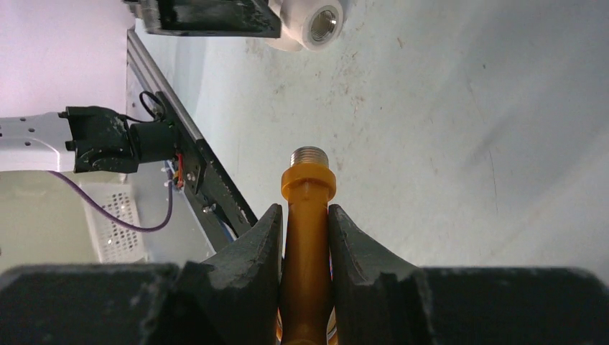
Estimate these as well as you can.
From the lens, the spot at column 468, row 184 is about 7.1 inches away.
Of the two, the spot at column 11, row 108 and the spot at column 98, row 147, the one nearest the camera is the spot at column 98, row 147.
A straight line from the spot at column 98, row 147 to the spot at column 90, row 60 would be 14.0 inches long.
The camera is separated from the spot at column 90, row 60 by 25.0 inches.
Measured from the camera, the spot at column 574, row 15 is 5.3 inches away.
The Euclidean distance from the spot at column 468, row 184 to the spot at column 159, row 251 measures 29.1 inches.
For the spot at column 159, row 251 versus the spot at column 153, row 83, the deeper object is the spot at column 159, row 251.
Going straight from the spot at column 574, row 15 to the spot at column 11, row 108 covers 34.0 inches.
